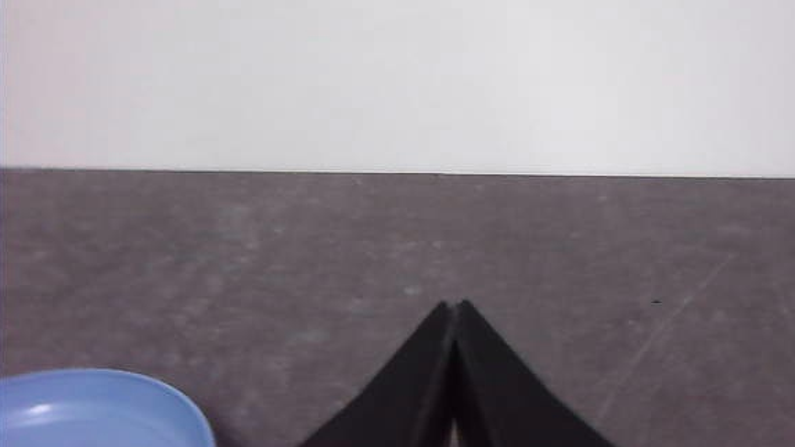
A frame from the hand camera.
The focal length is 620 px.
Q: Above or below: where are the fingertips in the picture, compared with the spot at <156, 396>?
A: In the picture, the fingertips are above the spot at <156, 396>.
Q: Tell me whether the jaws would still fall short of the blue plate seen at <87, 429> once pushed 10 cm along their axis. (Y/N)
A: Y
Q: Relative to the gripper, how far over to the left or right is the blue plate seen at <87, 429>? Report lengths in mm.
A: 200 mm to the left or so.
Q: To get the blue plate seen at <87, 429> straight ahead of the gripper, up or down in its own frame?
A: Move down.
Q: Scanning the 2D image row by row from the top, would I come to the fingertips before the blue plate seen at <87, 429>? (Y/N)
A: Y.
